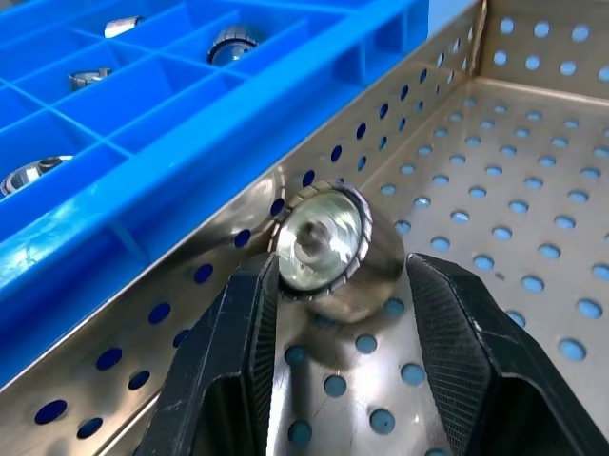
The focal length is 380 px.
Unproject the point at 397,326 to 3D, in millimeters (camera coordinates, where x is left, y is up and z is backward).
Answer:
(-28, -28, -109)

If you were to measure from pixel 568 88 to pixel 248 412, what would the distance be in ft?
0.63

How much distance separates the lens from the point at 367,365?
0.337ft

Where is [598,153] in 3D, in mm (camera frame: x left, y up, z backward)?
(-115, 30, -143)

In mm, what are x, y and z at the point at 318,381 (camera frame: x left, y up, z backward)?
(-5, -42, -102)

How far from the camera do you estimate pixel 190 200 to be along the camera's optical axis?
97mm

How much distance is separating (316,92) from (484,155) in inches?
2.97

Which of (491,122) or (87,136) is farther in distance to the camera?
(491,122)

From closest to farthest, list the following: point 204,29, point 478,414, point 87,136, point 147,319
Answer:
point 478,414
point 147,319
point 87,136
point 204,29

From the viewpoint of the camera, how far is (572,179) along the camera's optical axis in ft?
0.44

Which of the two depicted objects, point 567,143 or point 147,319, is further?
point 567,143

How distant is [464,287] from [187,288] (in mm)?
67

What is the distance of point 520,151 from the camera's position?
0.486ft

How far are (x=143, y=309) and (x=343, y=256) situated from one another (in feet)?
0.17

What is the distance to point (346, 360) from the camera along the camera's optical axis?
0.344 ft

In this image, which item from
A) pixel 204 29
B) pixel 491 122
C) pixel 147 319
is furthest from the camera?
pixel 204 29

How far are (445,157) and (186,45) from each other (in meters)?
0.14

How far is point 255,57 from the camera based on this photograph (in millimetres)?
160

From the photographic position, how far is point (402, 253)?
0.374 ft

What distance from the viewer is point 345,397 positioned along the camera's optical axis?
0.10 meters

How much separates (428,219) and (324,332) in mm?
56

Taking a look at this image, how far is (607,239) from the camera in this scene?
0.12 metres
